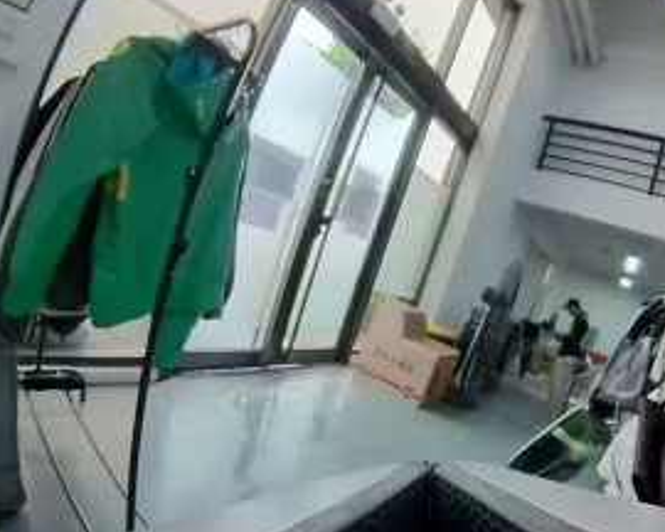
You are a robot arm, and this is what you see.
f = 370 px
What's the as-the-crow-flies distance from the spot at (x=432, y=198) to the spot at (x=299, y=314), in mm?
about 1859mm
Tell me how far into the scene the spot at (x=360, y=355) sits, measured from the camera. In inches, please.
about 131.4in
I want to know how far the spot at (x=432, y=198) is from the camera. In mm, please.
about 3697mm
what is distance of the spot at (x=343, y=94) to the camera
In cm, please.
about 261.8cm
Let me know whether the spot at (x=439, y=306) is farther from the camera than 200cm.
yep
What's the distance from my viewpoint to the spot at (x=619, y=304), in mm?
about 4342mm
